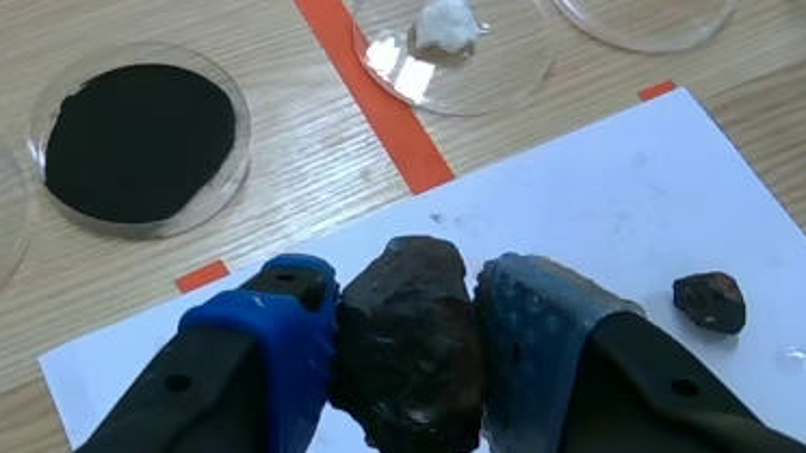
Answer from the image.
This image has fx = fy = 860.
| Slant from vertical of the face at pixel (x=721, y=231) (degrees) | 90 deg |
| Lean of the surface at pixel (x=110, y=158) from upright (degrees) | 90 deg |
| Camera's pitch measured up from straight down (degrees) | 31 deg |
